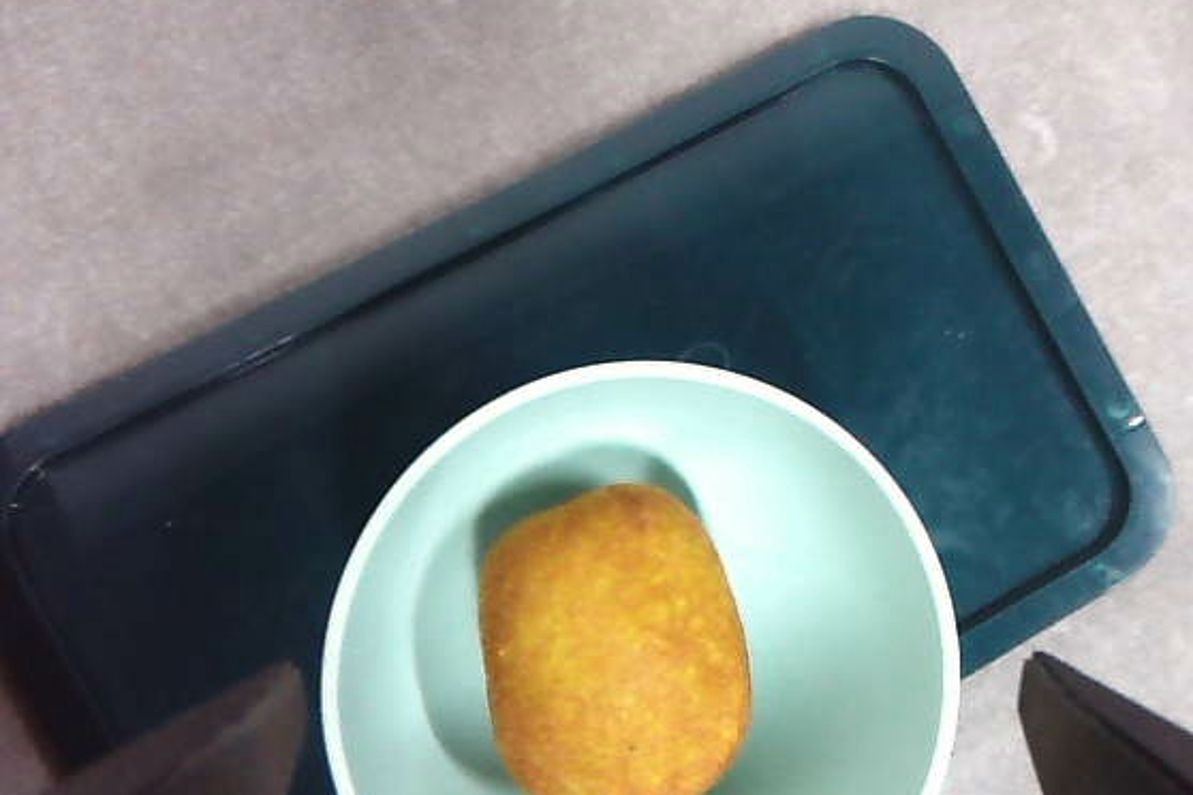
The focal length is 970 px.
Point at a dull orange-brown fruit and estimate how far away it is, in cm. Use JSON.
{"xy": [612, 655], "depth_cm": 19.6}
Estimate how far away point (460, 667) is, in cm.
22.5
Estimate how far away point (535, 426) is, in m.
0.201
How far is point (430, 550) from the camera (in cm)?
20.8
